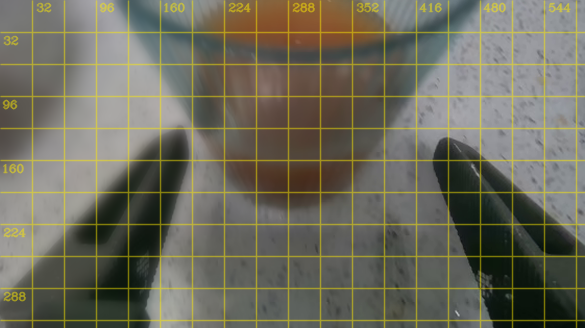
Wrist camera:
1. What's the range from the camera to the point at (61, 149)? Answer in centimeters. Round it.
It's about 16 cm away.
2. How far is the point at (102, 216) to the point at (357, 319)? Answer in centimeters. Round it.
10 cm
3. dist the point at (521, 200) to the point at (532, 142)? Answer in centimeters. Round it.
My estimate is 10 cm.
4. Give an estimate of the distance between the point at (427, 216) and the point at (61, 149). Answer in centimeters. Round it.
Roughly 17 cm in a straight line.
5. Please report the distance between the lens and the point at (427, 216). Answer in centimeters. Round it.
15 cm, roughly.
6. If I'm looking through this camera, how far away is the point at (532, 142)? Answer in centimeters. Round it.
Somewhere near 17 cm.
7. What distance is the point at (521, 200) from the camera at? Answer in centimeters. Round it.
It's 9 cm away.
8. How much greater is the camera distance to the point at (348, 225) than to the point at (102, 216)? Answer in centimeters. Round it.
Something like 6 cm.
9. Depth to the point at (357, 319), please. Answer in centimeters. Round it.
Close to 13 cm.
